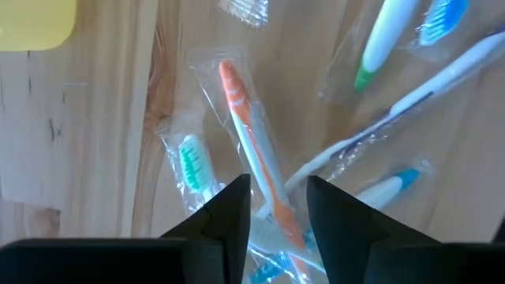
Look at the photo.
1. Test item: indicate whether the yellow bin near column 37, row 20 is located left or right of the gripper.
left
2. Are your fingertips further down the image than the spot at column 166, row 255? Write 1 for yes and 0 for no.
0
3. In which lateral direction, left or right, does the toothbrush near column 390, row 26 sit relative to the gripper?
right
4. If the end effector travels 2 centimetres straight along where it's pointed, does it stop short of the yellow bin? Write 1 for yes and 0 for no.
1
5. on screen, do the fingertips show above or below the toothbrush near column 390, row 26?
below
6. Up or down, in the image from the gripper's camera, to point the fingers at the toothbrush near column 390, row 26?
up
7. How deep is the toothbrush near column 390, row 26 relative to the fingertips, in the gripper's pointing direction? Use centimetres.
4.6
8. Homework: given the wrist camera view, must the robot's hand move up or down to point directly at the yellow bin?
up
